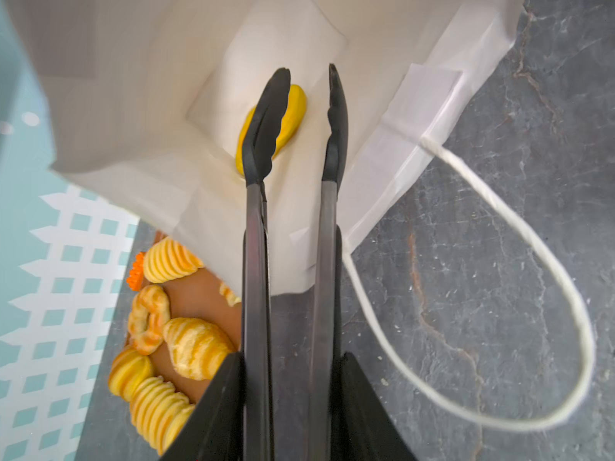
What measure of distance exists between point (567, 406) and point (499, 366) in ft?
0.124

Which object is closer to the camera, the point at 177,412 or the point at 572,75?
the point at 572,75

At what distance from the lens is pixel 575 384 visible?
7.46 inches

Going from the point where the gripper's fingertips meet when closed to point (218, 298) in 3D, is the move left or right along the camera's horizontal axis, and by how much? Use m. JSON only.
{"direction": "left", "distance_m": 0.122}

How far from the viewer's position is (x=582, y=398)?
187 mm

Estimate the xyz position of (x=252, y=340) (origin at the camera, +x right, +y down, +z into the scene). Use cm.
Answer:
(-1.8, 3.4, 8.5)

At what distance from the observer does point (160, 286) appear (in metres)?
0.446

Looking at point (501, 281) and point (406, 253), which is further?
point (406, 253)

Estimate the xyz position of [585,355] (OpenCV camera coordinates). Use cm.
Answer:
(18.5, 7.8, 18.9)

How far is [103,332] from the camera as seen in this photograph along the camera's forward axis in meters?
0.553

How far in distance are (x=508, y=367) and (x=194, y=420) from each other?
23.3 cm

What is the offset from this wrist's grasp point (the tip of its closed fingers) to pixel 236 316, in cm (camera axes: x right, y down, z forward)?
(-8.9, 6.1, 25.2)

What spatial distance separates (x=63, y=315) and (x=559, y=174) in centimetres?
76.4

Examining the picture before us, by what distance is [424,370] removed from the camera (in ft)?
0.764

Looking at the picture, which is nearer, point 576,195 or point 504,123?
point 576,195

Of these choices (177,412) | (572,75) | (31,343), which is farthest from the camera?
(31,343)

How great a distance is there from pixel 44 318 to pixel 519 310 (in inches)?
28.35

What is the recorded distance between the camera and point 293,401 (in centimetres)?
29.0

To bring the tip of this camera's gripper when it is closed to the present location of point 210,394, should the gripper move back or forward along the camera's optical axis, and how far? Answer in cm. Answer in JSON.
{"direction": "back", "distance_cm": 2.2}

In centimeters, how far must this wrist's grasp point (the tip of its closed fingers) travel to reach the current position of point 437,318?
18.5

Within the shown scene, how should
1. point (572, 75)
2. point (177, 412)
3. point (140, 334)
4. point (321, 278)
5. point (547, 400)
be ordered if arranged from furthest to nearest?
point (140, 334)
point (177, 412)
point (572, 75)
point (547, 400)
point (321, 278)

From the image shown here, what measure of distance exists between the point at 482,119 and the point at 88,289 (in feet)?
2.330

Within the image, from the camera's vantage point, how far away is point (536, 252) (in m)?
0.209

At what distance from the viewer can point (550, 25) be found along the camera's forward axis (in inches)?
8.93

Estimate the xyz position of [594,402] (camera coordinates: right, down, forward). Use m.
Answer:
(0.185, 0.104, 0.184)

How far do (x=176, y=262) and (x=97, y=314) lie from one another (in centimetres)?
33.2

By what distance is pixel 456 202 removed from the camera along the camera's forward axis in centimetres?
24.1
